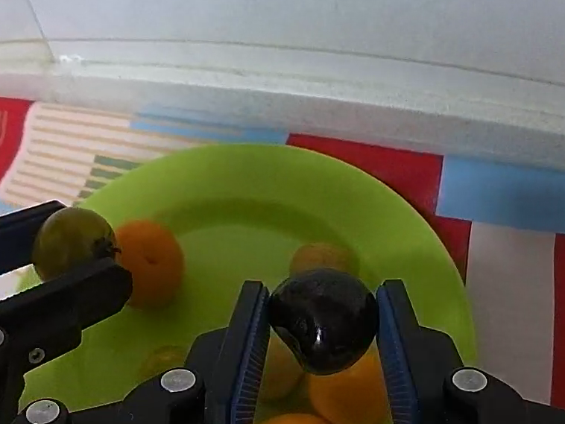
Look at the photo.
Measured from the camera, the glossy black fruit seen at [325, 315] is 11 cm away.
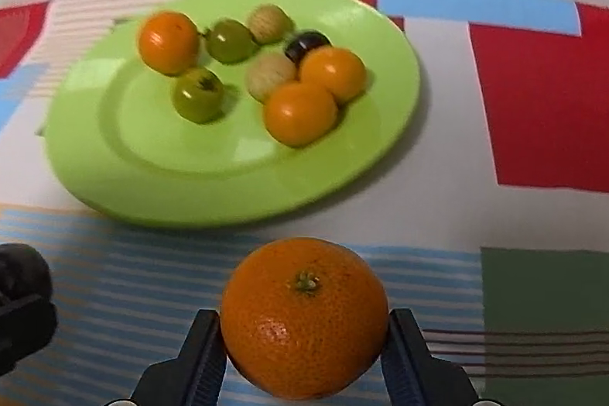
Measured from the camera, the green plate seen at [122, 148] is 25 cm away.
